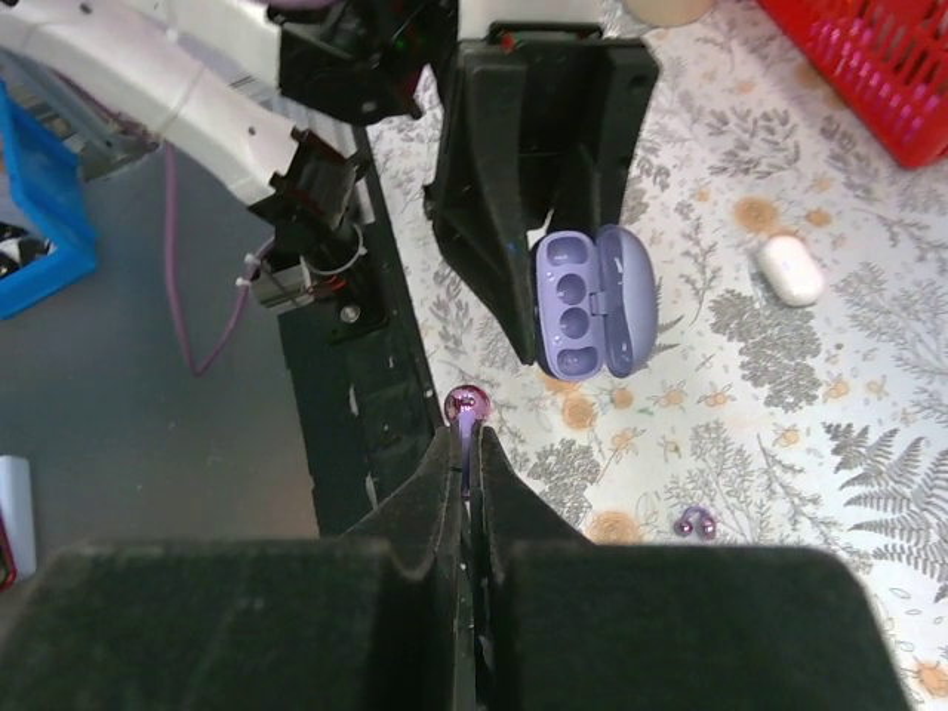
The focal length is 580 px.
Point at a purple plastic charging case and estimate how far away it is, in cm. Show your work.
Pixel: (597, 299)
Endpoints: (593, 241), (601, 364)
Span in the image = √((601 - 593)² + (364 - 241)²) = 123 px
Actual span ≈ 5.2 cm
Depth = focal length · actual span / span in the image = 580 · 5.2 / 123 = 24.5 cm
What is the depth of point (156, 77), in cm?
39.4
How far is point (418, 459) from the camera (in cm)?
52.1
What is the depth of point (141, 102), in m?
0.401
